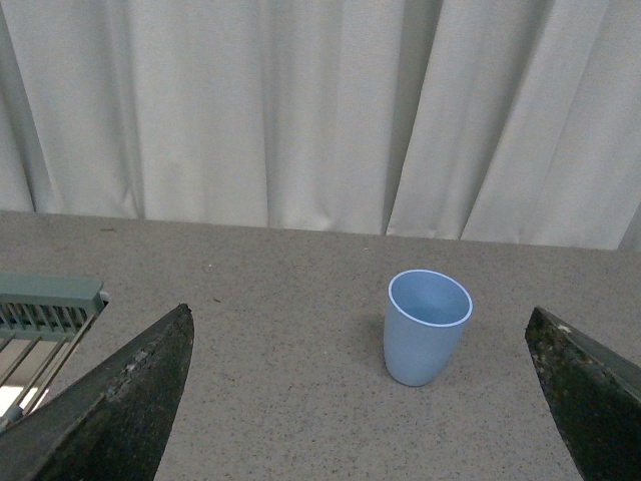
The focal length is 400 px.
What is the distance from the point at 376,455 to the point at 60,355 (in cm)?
37.9

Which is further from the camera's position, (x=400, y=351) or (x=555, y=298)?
(x=555, y=298)

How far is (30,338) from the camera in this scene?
49.0 cm

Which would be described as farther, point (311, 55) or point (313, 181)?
point (313, 181)

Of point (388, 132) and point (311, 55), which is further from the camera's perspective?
point (388, 132)

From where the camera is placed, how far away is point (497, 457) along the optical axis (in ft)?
1.186

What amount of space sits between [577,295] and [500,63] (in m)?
0.341

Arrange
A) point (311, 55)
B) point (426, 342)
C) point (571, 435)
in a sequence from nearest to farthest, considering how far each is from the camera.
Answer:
1. point (571, 435)
2. point (426, 342)
3. point (311, 55)

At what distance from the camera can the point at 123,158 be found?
63.2 centimetres

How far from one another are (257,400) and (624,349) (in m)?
0.445

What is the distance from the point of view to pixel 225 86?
1.791 ft

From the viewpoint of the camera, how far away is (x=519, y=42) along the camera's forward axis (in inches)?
20.33

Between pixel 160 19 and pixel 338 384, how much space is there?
1.628 ft

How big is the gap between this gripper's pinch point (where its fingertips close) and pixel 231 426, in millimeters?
318

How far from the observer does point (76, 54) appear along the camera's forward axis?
0.532 m

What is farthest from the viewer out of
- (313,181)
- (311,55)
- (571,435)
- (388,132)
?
(313,181)

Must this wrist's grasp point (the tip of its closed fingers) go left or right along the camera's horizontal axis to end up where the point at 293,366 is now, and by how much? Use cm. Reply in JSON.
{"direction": "left", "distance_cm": 3.7}

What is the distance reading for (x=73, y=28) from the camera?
1.691 feet

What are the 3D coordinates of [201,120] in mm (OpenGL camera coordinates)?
(-170, 181, -576)

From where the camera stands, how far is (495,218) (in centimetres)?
63.8

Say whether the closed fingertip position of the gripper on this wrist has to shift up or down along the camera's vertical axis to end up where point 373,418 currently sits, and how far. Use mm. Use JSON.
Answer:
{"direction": "down", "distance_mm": 146}

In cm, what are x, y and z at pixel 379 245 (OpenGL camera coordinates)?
(9.4, 0.2, -63.7)

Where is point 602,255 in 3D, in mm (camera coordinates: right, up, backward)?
(468, -15, -655)

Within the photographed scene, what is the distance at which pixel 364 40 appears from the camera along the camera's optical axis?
0.508 meters

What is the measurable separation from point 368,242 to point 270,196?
17.3 cm

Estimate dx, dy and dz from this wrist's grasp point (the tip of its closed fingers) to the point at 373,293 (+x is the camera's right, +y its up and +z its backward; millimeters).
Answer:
(63, -42, -439)

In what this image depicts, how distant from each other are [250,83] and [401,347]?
15.59 inches
